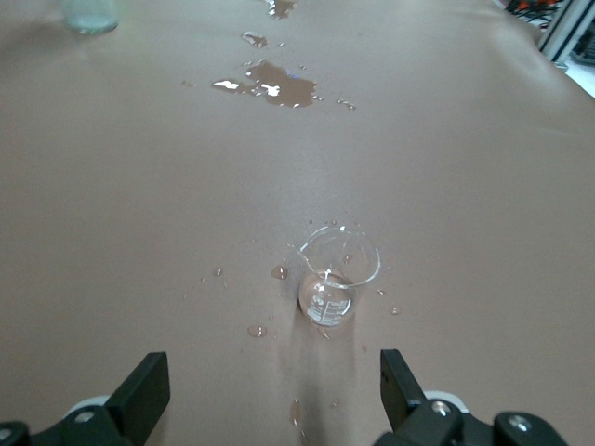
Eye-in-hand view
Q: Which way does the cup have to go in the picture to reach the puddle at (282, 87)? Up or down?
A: up
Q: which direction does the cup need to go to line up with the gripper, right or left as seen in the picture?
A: left
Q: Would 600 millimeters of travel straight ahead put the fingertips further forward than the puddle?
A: Yes
